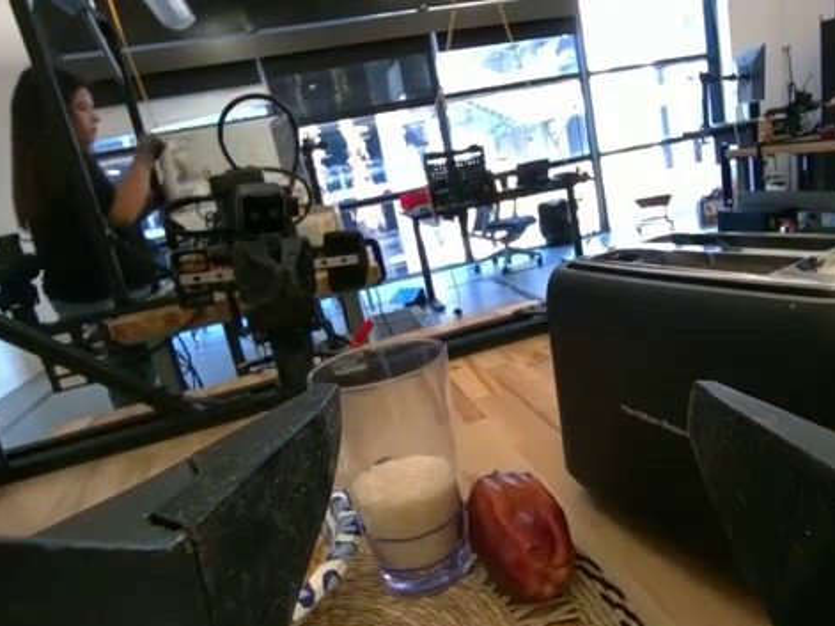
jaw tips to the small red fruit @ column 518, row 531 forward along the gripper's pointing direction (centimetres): 16
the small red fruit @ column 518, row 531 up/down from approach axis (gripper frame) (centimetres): down: 17
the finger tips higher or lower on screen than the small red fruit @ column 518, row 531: higher
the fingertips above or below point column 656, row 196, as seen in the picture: below
